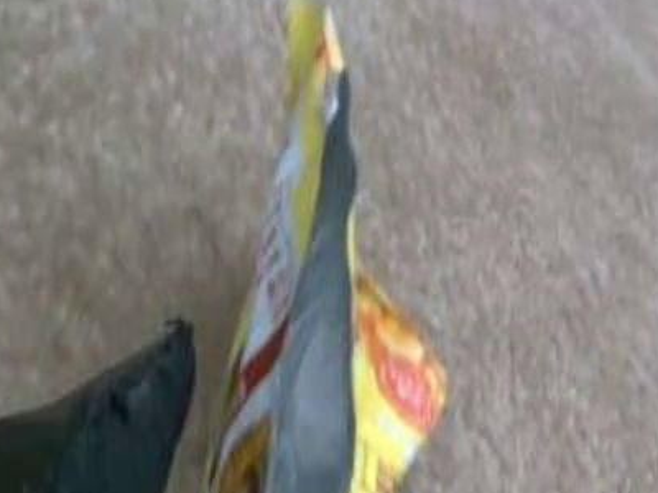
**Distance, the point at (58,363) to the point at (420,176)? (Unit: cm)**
The real-world distance between the point at (58,363) and the point at (420,176) is approximately 14.2cm.

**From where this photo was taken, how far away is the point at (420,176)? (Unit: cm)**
The camera sees the point at (420,176) at a depth of 27.0cm.

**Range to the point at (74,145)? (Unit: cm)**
The depth of the point at (74,145) is 19.3cm.

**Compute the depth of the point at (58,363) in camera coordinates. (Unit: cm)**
The distance from the camera to the point at (58,363) is 15.9cm.

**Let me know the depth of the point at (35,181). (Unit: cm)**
Measured from the camera, the point at (35,181) is 18.1cm away.

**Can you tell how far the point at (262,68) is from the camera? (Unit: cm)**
The point at (262,68) sits 25.2cm from the camera.

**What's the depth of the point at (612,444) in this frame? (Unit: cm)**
The point at (612,444) is at a depth of 25.0cm.

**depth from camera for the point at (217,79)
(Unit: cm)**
As far as I can tell, the point at (217,79) is 23.6cm from the camera.

